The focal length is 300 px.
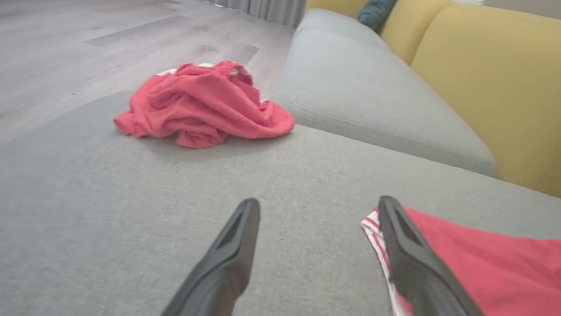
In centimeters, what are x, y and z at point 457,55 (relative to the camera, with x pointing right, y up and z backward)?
(66.6, 38.9, -108.5)

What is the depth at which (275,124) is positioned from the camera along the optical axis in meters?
0.409

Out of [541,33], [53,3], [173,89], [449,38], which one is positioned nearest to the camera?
[173,89]

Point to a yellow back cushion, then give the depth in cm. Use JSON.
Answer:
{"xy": [551, 88], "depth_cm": 61.6}

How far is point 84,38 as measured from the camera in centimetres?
163.5

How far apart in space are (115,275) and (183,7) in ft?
10.405

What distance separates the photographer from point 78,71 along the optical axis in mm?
1303

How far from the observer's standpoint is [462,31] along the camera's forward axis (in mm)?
1098

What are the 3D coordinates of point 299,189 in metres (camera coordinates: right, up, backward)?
(0.020, -0.032, -0.306)

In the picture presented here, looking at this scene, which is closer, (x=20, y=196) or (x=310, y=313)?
(x=310, y=313)

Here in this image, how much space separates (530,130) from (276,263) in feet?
2.416

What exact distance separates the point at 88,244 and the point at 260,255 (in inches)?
4.65

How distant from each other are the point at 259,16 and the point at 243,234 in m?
3.871

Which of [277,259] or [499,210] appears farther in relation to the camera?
[499,210]

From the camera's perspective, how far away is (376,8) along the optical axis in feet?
7.290

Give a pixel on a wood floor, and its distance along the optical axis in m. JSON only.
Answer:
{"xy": [15, 38], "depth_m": 1.435}

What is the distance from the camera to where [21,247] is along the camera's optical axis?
207 mm

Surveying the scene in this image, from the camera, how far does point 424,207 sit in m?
0.320

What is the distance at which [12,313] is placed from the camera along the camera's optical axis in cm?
17.2
